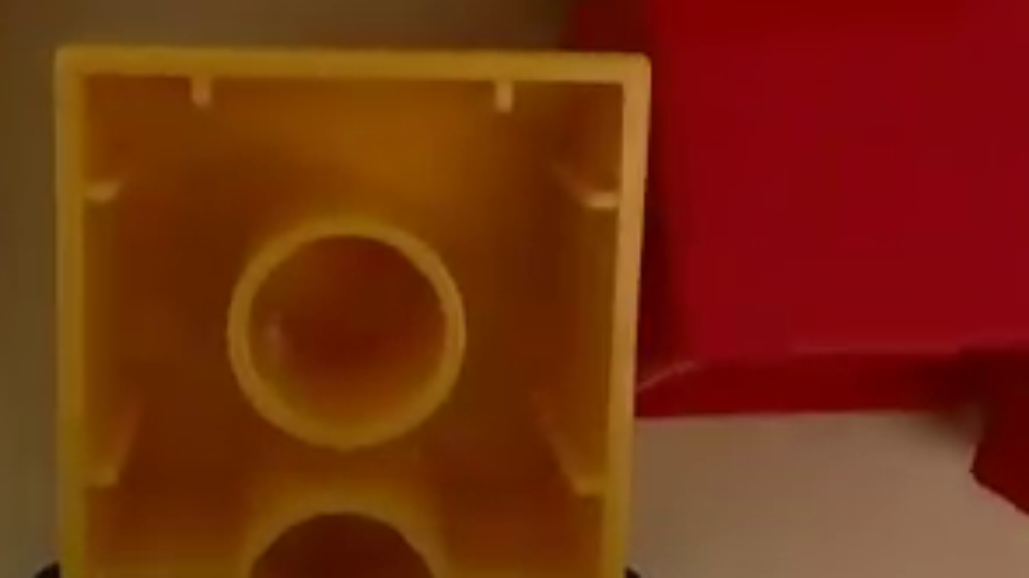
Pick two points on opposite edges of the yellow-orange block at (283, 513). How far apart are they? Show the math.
Physical size ≈ 3.2 cm
Edges: (64, 513), (624, 513)
Size in the image = 624 − 64 = 560 px
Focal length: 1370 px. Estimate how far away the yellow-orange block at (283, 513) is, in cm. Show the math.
Distance = focal length × physical size / size in the image = 1370 × 3.2 / 560 = 7.8 cm
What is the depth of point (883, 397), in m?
0.105
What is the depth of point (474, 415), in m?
0.086
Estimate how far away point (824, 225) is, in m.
0.076
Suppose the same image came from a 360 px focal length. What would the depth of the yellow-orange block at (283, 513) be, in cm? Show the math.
Distance = focal length × physical size / size in the image = 360 × 3.2 / 560 = 2.1 cm
